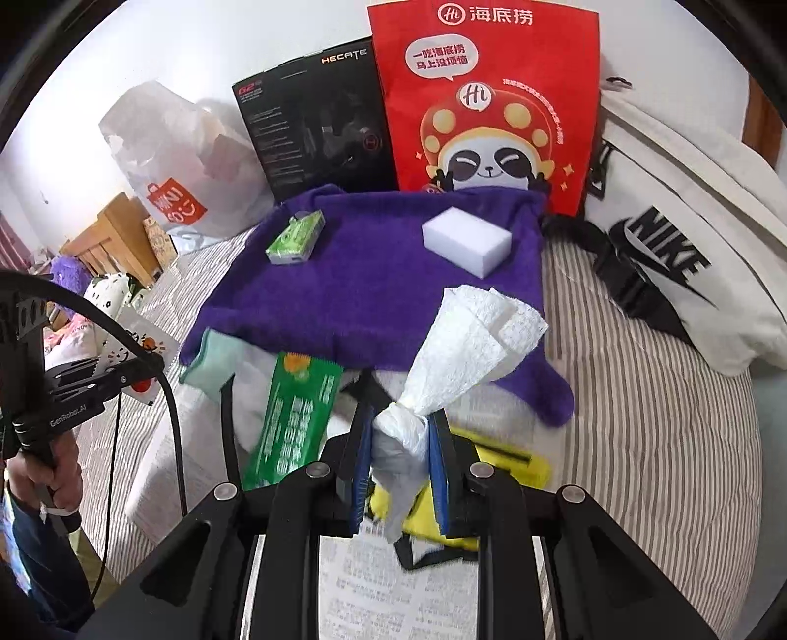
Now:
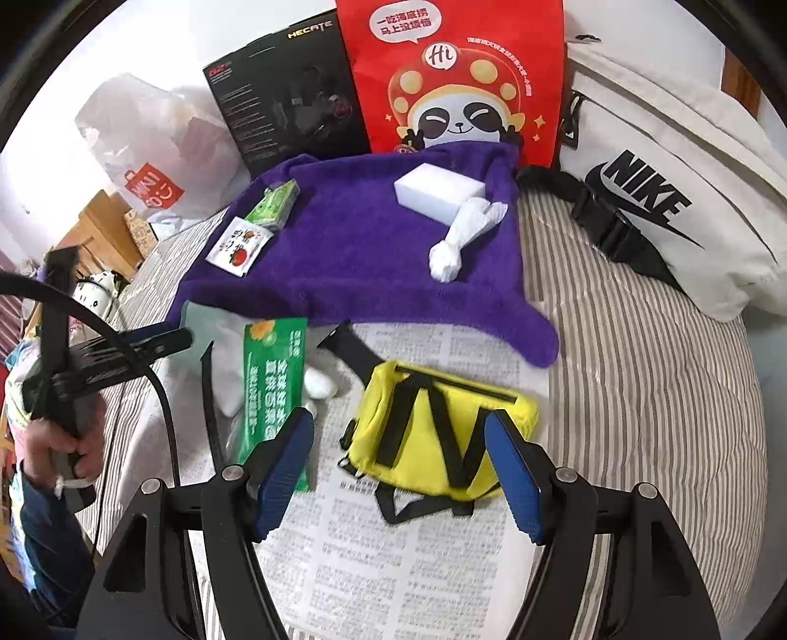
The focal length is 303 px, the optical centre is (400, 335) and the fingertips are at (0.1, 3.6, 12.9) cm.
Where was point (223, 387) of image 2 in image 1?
[242, 420]
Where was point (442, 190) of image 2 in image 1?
[469, 237]
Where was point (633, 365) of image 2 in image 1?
[641, 421]
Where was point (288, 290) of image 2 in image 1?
[314, 329]
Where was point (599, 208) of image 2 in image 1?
[621, 263]
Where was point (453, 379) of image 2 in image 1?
[471, 436]
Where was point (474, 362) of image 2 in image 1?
[492, 418]
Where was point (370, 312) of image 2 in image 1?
[395, 360]
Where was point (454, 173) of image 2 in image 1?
[481, 220]
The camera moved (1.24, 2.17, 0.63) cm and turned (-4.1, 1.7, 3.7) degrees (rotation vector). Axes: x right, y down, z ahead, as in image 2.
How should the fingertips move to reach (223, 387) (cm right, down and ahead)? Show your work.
In image 1: (242, 420)
Lens distortion: too large to triangulate
Depth ≈ 20.9 cm
Right of the camera ≈ -14.1 cm
Down from the camera ≈ 4.2 cm
Offset = (right, down, depth) - fingertips = (-14.1, 4.2, 20.9) - (0.1, 3.6, 12.9) = (-14.2, 0.6, 8.0) cm
Between the fingers? no
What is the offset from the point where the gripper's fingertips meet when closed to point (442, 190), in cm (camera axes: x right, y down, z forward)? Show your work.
In image 1: (469, 237)
Lens distortion: too large to triangulate
Depth ≈ 26.5 cm
Right of the camera ≈ 4.1 cm
Down from the camera ≈ -13.8 cm
Offset = (right, down, depth) - fingertips = (4.1, -13.8, 26.5) - (0.1, 3.6, 12.9) = (4.0, -17.4, 13.6) cm
Between the fingers? no
